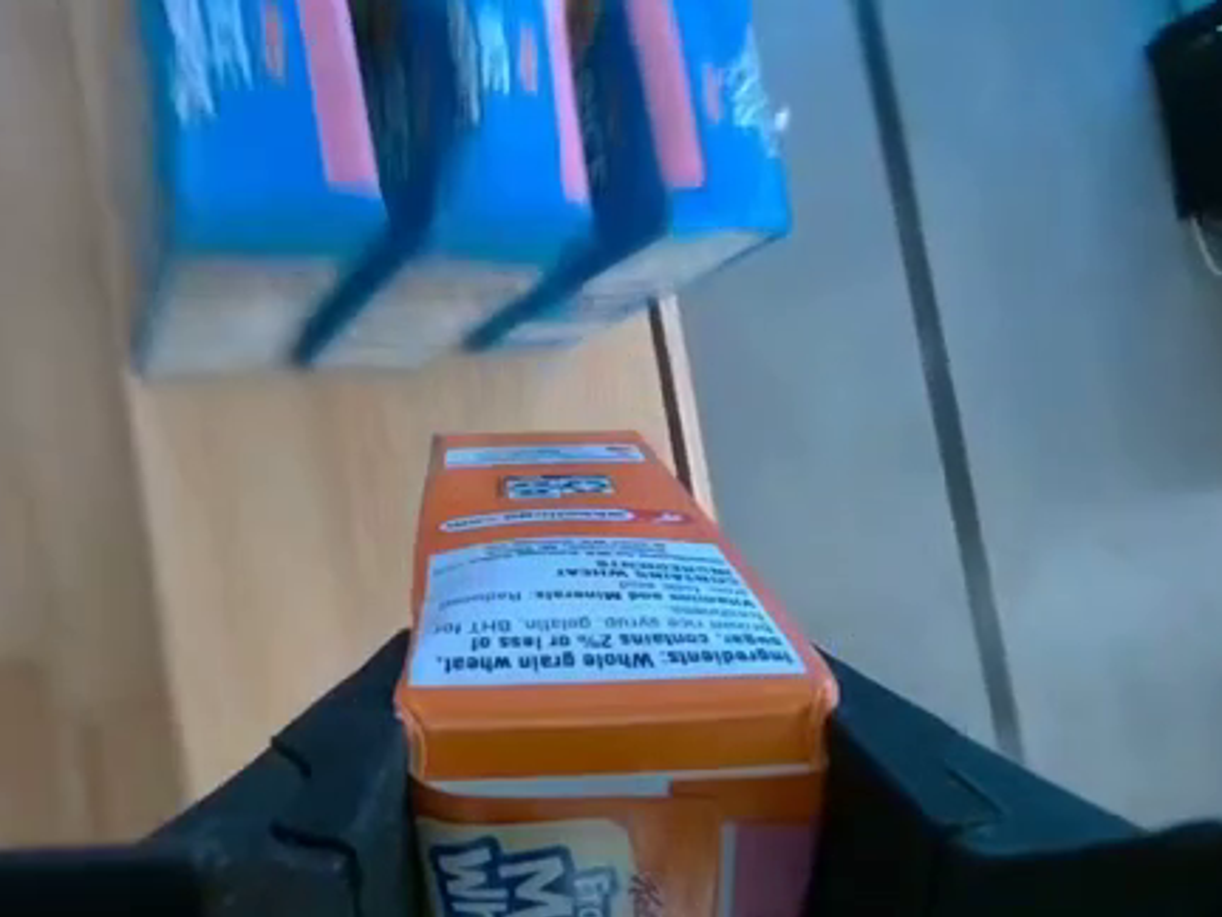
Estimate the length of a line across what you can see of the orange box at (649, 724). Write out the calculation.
True size ≈ 3.7 cm
Edges: (403, 724), (824, 724)
Size in the image = 824 − 403 = 421 px
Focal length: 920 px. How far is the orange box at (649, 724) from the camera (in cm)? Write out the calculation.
Distance = focal length × true size / size in the image = 920 × 3.7 / 421 = 8.1 cm
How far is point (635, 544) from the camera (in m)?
0.107
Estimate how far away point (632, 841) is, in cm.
7.9
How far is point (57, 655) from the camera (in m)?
0.302
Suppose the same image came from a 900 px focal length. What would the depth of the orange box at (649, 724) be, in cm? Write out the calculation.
Distance = focal length × true size / size in the image = 900 × 3.7 / 421 = 7.9 cm
